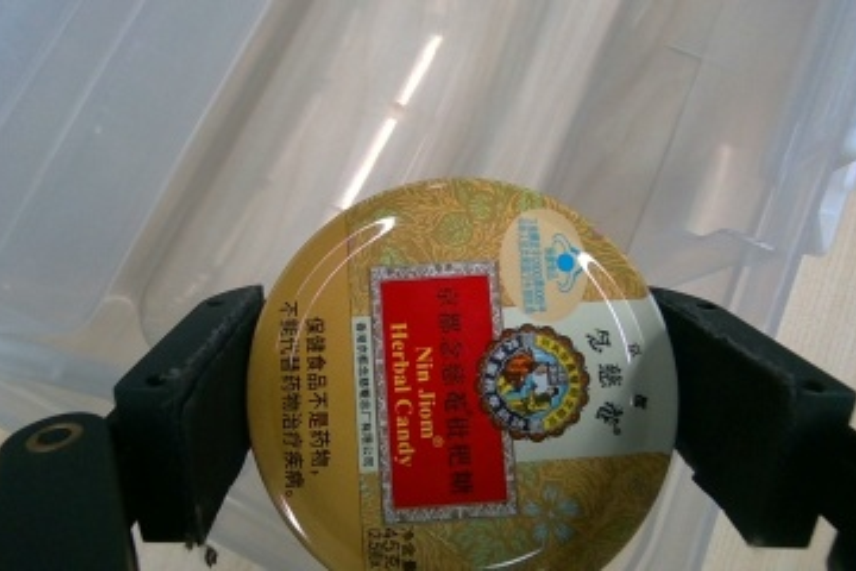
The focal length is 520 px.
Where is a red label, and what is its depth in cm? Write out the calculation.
Location: (445, 448)
Edges: (434, 279), (450, 505)
Size in the image = √((450 − 434)² + (505 − 279)²) = 227 px
Real size ≈ 3.4 cm
Depth = focal length × real size / size in the image = 520 × 3.4 / 227 = 7.8 cm
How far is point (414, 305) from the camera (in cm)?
8.0
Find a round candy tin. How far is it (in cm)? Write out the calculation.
Location: (464, 374)
Edges: (250, 373), (674, 373)
Size in the image = 674 − 250 = 424 px
Real size ≈ 6.6 cm
Depth = focal length × real size / size in the image = 520 × 6.6 / 424 = 8.1 cm
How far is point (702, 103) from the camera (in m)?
0.22
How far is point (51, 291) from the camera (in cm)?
21.8
